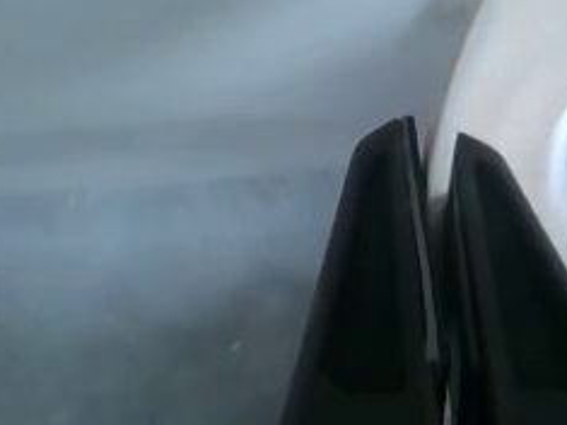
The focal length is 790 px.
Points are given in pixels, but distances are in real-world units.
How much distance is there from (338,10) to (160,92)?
156 mm

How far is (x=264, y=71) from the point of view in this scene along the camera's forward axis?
0.46 m

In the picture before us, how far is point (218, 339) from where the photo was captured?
92.5 centimetres

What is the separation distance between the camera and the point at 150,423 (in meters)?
0.91

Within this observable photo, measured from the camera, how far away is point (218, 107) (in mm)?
542

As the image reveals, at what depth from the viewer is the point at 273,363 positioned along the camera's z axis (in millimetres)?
932

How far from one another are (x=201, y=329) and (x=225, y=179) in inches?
6.81

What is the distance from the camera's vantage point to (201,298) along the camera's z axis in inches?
36.36

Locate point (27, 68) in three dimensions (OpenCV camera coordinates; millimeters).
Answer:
(-131, -75, 425)

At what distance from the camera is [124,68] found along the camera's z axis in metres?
0.44

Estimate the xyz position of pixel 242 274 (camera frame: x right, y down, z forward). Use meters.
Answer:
(-0.045, 0.071, 0.931)

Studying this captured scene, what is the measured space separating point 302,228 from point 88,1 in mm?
619

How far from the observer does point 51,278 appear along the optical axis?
2.948 ft

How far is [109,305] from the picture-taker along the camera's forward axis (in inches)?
35.74

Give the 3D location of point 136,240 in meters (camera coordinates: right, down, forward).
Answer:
(-0.162, 0.031, 0.913)
